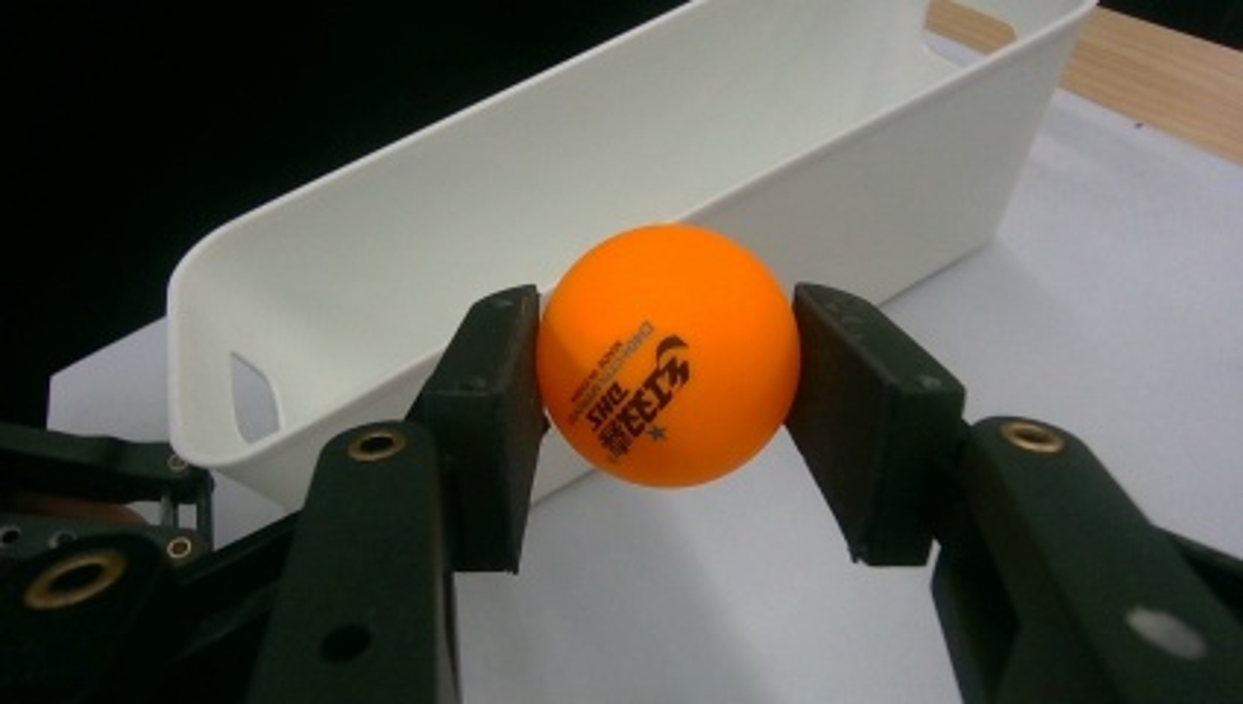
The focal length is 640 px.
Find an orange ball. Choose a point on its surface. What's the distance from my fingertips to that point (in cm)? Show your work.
Where the fingertips would meet: at (670, 388), depth ≈ 11.2 cm
Orange ball: at (666, 344), depth ≈ 8.8 cm
Ahead = object depth − fingertip depth = 8.8 − 11.2 = -2.4 cm
Right of the fingertips ≈ -0.2 cm
Down from the fingertips ≈ -0.7 cm
Straight-line distance = √(ahead² + right² + down²) = √((-2.4)² + (-0.2)² + (-0.7)²) = 2.5 cm
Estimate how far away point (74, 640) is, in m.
0.050
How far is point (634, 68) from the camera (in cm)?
23.2
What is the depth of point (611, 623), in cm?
19.7
